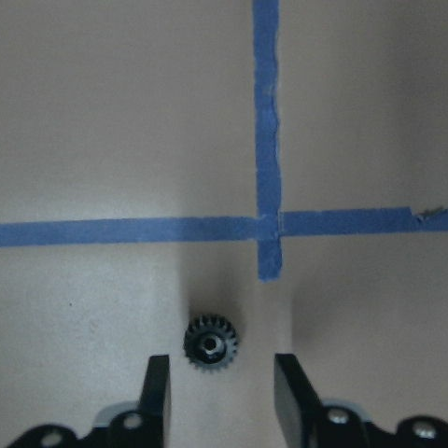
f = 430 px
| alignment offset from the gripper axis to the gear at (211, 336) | 0.1 inches left, 0.4 inches up |
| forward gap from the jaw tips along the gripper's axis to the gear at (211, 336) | 0.6 inches |
